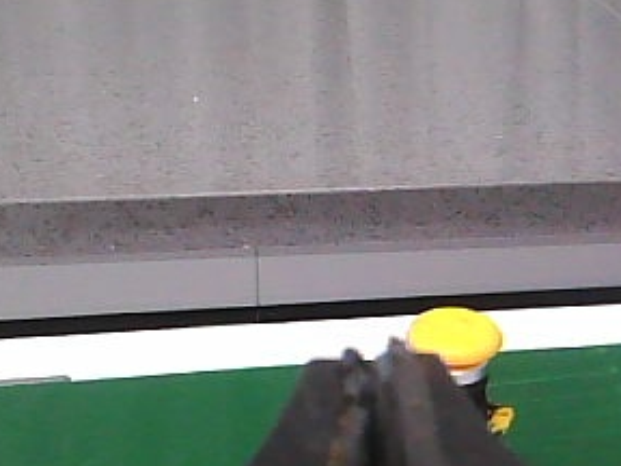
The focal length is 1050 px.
Quick one: depth of the point at column 264, row 227?
Options: 34 cm | 17 cm | 134 cm | 68 cm
=> 68 cm
Measure how far the point at column 26, row 175 and the point at column 264, row 227 are from each other.
Options: 34 cm | 23 cm | 11 cm | 16 cm
=> 16 cm
Distance of the point at column 249, row 387 from camera < 20 cm?
Options: Yes | No
=> No
Depth-wise, which is further back, the point at column 475, row 106 or the point at column 548, row 376?
Options: the point at column 548, row 376 | the point at column 475, row 106
=> the point at column 475, row 106
I'd like the distance from the camera to the point at column 225, row 337.
Options: 69 cm | 38 cm
=> 69 cm
How far back from the lens is the point at column 26, row 175?
Options: 136 cm | 18 cm | 36 cm | 70 cm
=> 70 cm
How far away does the point at column 180, row 197 sit from the point where this was shot?
Options: 140 cm | 46 cm | 96 cm | 66 cm
=> 66 cm
How far would I have to move to get from the point at column 249, row 387 to the point at column 475, row 106 in a straight line?
Options: 37 cm | 24 cm | 56 cm | 86 cm
=> 37 cm
